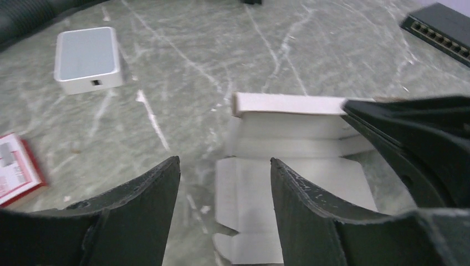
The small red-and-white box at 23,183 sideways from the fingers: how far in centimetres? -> left by 18.1
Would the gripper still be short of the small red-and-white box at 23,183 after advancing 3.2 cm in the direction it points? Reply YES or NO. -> NO
